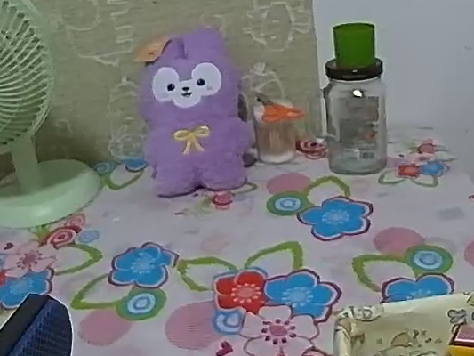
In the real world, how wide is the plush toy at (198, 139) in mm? It measures about 129 millimeters.
